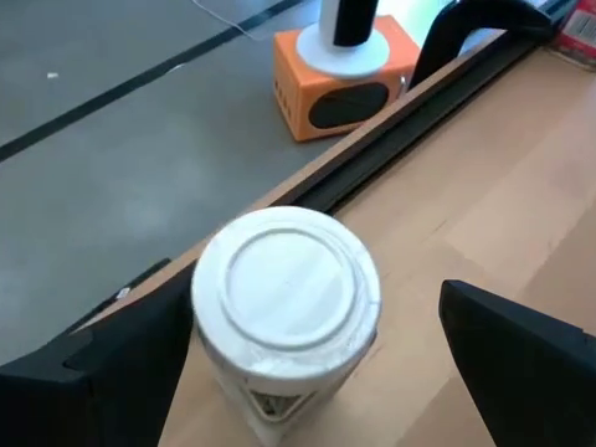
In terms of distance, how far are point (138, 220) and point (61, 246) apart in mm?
237

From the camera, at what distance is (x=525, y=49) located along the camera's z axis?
0.318 meters

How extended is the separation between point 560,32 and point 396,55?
41.11 inches

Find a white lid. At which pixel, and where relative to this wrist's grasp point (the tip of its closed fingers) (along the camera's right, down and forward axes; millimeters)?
(284,292), offset (-5, -4, -18)

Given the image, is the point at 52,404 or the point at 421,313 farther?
the point at 421,313

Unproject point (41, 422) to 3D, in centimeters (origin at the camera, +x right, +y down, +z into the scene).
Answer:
(-3.2, 2.5, 4.7)

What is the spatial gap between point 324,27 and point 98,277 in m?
1.007

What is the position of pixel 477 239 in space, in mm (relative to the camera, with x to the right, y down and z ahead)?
(101, 9, 234)

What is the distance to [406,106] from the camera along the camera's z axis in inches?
10.41

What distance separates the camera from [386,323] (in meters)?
0.203

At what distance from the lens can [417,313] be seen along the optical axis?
0.207 meters

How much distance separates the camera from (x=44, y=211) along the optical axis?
122.5 centimetres

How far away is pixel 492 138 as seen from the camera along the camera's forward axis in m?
0.280

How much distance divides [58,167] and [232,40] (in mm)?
946

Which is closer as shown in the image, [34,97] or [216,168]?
[216,168]

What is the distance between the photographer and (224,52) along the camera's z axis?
1.740 metres

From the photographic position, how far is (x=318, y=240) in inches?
3.95

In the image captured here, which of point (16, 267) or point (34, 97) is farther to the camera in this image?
point (34, 97)
